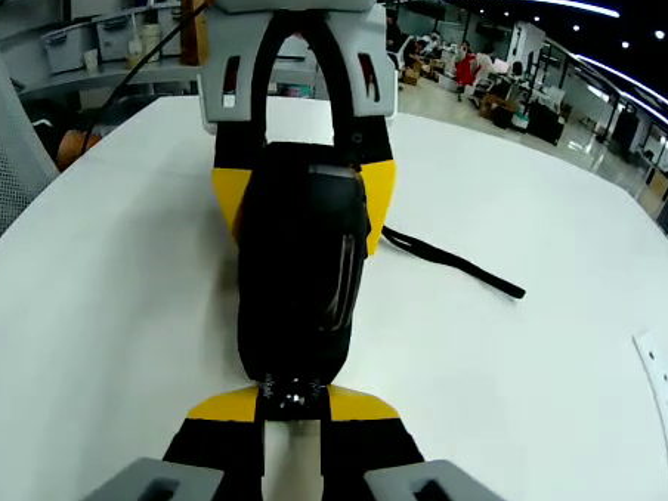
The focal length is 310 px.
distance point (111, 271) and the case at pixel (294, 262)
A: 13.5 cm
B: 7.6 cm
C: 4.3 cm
A
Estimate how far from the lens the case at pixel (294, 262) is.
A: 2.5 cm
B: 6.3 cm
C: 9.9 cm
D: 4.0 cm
C
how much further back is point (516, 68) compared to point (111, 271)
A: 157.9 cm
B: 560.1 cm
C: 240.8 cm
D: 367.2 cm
D
